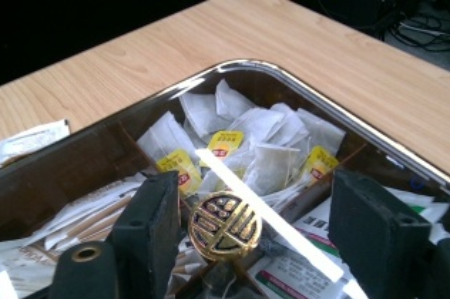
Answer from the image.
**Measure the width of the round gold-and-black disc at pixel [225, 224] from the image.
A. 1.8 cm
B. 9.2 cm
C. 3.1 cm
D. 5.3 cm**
C

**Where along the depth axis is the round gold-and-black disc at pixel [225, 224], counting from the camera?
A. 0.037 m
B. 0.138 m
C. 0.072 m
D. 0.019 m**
B

